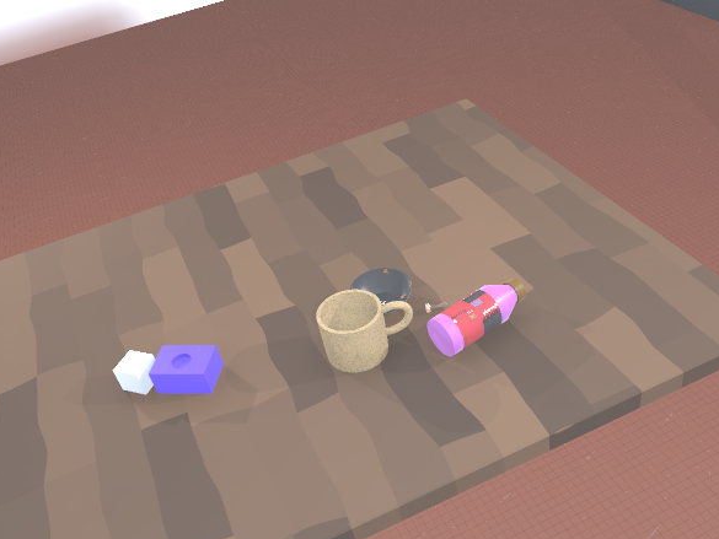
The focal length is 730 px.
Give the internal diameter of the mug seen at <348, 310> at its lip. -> roughly 7.2 cm
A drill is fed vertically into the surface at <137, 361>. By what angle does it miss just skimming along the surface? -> roughly 89 deg
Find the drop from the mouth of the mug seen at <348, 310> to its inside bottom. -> roughly 6.5 cm
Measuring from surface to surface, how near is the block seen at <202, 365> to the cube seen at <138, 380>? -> roughly 0.6 cm
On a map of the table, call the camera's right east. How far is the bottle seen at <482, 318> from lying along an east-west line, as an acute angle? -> roughly 35 deg
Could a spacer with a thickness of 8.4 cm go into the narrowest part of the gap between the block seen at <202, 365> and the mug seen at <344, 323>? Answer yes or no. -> yes
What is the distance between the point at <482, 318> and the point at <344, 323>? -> roughly 18.0 cm
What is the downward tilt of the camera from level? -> roughly 37 deg
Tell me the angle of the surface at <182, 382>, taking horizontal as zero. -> roughly 90 deg
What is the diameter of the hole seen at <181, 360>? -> roughly 2.5 cm
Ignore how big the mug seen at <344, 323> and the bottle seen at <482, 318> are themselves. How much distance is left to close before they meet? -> roughly 2.5 cm
